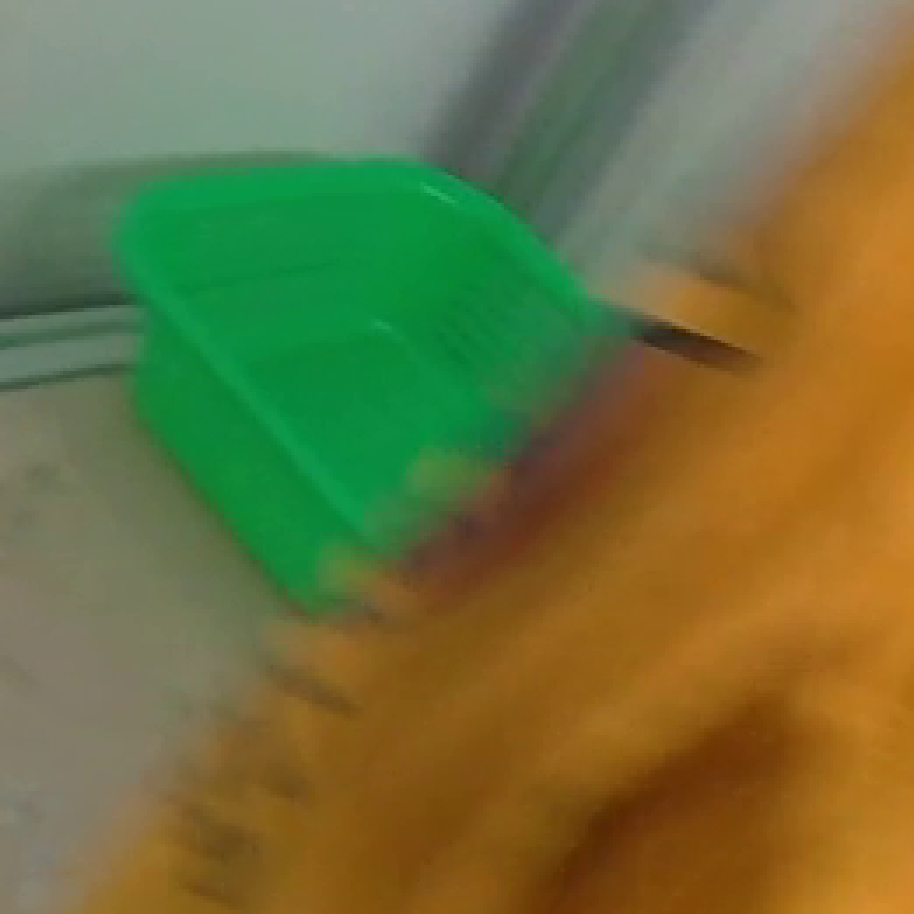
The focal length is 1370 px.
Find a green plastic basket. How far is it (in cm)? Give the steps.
Location: (358, 320)
Endpoints: (199, 176), (452, 457)
Apparent size = √((452 − 199)² + (457 − 176)²) = 378 px
Real size ≈ 20.5 cm
Distance = focal length × real size ÷ apparent size = 1370 × 20.5 ÷ 378 = 74.3 cm
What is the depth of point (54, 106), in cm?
64.8
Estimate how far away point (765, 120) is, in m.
0.76
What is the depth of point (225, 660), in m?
0.60
